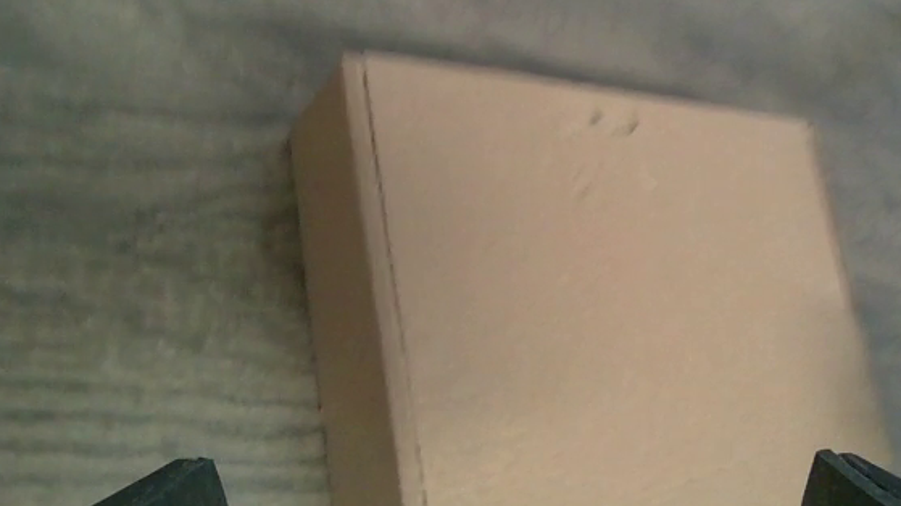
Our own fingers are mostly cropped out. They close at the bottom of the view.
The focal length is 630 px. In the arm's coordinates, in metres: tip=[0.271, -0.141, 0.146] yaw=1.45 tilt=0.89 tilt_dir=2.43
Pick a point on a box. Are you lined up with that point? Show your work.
Box: at (589, 345)
Where the gripper would land, going straight down: (273, 462)
Offset right in the image ≈ 0.086 m
Offset up in the image ≈ 0.038 m
Image right, in the arm's axes = (cos(yaw), sin(yaw)) = (cos(1.45), sin(1.45)) = (0.121, 0.993)
Image up, in the arm's axes = (-sin(yaw), cos(yaw)) = (-0.993, 0.121)
Move = offset right * image right + offset up * image up = 0.086 * (0.121, 0.993) + 0.038 * (-0.993, 0.121) = (-0.027, 0.090) m
Goal = tip + move = (0.271, -0.141) + (-0.027, 0.090) = (0.244, -0.051) m
Distance to move = sqrt((-0.027)^2 + 0.090^2) = 0.094 m
Lined up (within 0.02 m)? 0.094 >= 0.02, so no
